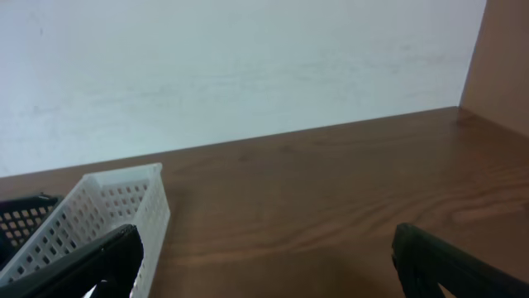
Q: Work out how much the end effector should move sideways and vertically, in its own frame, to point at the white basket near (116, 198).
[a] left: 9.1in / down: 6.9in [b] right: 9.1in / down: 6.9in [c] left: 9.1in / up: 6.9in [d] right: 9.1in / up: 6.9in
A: [a]
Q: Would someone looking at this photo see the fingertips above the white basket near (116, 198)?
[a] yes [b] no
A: [b]
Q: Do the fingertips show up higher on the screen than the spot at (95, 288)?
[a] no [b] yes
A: [b]
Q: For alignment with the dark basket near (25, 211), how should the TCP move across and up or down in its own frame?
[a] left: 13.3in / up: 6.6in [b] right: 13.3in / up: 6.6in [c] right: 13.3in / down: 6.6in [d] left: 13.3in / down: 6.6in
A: [d]
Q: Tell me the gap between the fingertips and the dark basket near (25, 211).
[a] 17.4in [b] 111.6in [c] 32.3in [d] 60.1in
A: [a]
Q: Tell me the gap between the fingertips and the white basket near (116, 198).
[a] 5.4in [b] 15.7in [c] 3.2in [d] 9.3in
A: [b]
